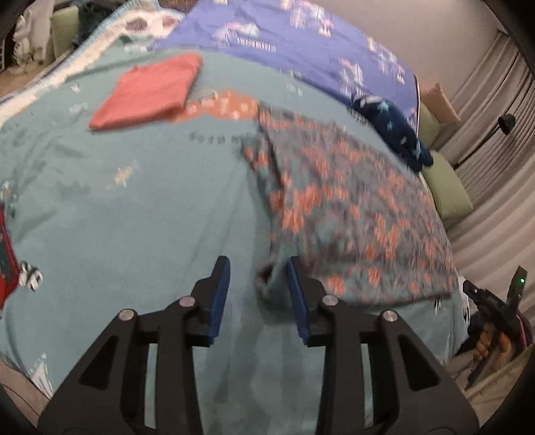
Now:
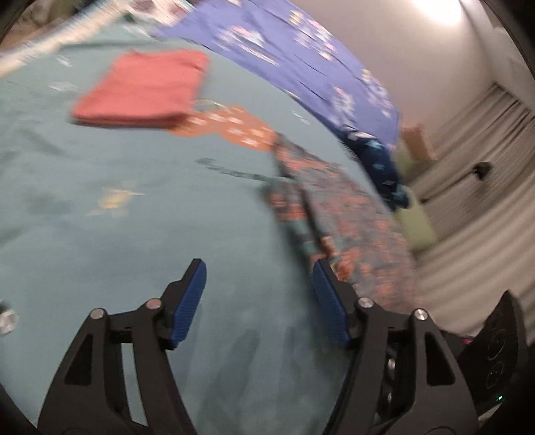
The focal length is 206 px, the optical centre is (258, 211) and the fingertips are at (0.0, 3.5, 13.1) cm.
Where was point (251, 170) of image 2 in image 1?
[232, 136]
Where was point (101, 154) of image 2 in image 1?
[114, 150]
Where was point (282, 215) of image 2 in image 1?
[254, 166]
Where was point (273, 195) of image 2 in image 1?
[246, 150]
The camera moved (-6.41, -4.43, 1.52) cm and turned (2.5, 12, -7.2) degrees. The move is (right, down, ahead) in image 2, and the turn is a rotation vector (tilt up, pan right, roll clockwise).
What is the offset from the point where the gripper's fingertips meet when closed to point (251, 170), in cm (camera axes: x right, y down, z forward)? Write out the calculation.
Match in image 1: (232, 136)
Lens distortion: small
With the camera's turn undone = (232, 136) rotated by (-2.5, -12, 7.2) degrees = (197, 137)
Parallax in x = 197 − 251 = -54 px
Pixels from centre = 197 − 258 = -61 px
Depth = (focal length × move right − pixels from centre × move ahead) ÷ parallax = (206 × (-6.41) − (-61) × 1.52) ÷ (-54) = (-1320.46 − (-92.72)) ÷ (-54) = -1227.74 ÷ (-54) = 22.7 cm
Right of the camera = (x − centre x) × depth ÷ focal length = (251 − 258) × 22.7 ÷ 206 = -0.8 cm
Down from the camera = (y − centre y) × depth ÷ focal length = (170 − 211) × 22.7 ÷ 206 = -4.5 cm
From the fingertips = (right, down, depth) − fingertips = (-0.8, -4.5, 22.7) − (0.0, 3.5, 13.1) = (-0.8, -8.0, 9.6) cm
Is that point where the fingertips would close? no
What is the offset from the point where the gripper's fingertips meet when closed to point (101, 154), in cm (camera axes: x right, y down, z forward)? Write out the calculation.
Match in image 1: (114, 150)
Lens distortion: too large to triangulate
Depth by eye ≈ 18.1 cm
Right of the camera ≈ -18.3 cm
Down from the camera ≈ -6.7 cm
From the fingertips = (right, down, depth) − fingertips = (-18.3, -6.7, 18.1) − (0.0, 3.5, 13.1) = (-18.3, -10.2, 5.0) cm
Is that point where the fingertips would close? no
